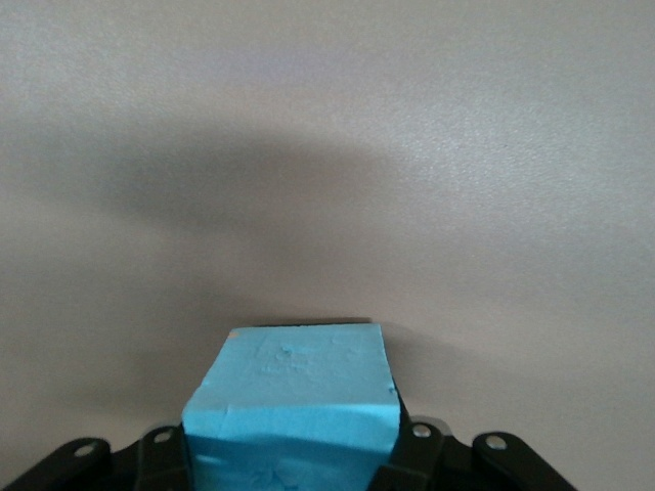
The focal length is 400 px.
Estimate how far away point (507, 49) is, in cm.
14.4
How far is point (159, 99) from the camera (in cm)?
15.3
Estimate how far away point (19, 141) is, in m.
0.159
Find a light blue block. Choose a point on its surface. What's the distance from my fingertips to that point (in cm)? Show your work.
Where the fingertips would meet: pixel (303, 391), depth ≈ 16.4 cm
Light blue block: pixel (294, 408), depth ≈ 10.7 cm
Forward = object depth − fingertip depth = 10.7 − 16.4 = -5.7 cm
Right of the fingertips ≈ 0.1 cm
Down from the fingertips ≈ -1.6 cm
Straight-line distance = √(forward² + right² + down²) = √((-5.7)² + 0.1² + (-1.6)²) = 5.9 cm
